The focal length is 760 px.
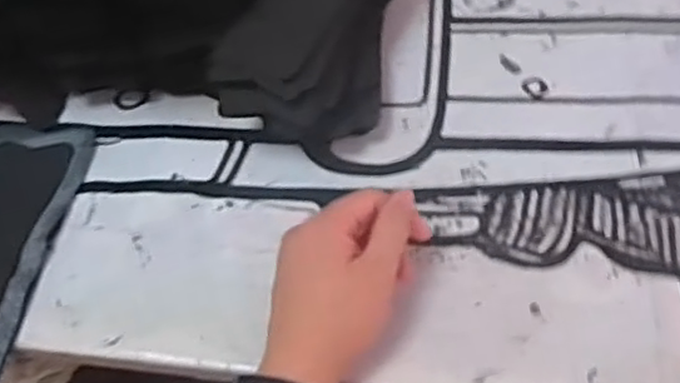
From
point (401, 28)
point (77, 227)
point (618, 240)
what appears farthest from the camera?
point (401, 28)

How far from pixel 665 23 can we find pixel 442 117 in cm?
22.3

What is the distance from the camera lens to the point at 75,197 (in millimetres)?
610

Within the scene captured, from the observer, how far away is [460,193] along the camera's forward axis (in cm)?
57.5

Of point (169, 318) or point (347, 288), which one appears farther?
point (169, 318)

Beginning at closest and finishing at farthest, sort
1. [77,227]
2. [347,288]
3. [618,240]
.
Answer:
1. [347,288]
2. [618,240]
3. [77,227]

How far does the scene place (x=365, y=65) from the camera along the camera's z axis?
0.594 m

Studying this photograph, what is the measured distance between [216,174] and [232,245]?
75 millimetres

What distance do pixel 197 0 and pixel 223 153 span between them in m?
0.134

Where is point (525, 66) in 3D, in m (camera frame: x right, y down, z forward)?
(0.161, -0.108, 0.650)

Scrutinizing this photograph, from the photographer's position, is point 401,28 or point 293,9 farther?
point 401,28

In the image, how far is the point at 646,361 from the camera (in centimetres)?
48.0

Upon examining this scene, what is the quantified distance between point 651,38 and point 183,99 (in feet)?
1.361

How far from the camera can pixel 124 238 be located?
58.3cm

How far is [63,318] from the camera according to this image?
546mm

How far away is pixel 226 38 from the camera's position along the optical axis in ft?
1.863

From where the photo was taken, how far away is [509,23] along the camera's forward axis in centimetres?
68.7

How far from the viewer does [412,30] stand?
27.19 inches

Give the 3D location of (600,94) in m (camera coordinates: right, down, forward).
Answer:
(0.219, -0.082, 0.629)

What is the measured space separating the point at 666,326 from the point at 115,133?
17.81 inches

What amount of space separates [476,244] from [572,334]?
0.091 meters

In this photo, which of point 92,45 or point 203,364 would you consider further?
point 92,45

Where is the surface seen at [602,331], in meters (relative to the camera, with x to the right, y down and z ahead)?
(0.172, 0.091, 0.497)
